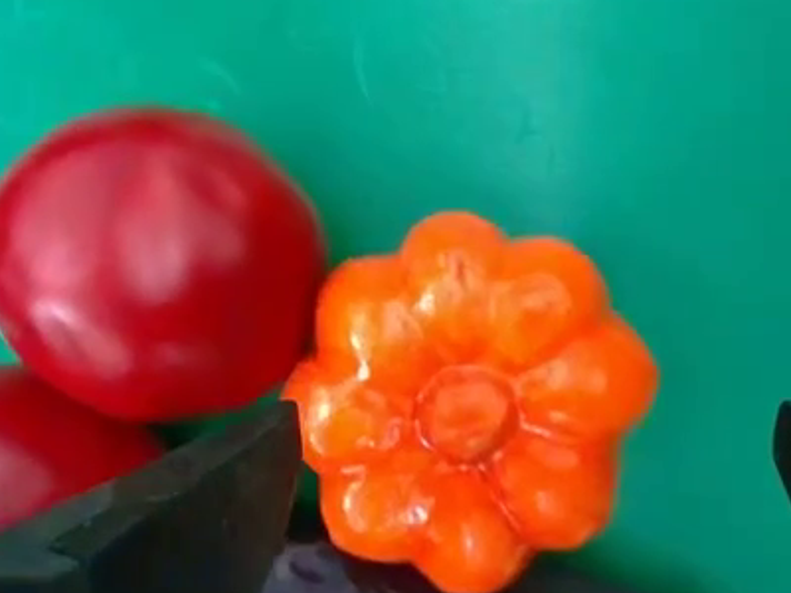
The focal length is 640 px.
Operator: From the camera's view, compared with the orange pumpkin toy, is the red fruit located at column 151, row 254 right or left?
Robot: left
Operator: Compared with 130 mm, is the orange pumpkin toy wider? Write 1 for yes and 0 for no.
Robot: 0
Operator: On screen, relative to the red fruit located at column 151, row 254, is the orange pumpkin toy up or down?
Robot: down
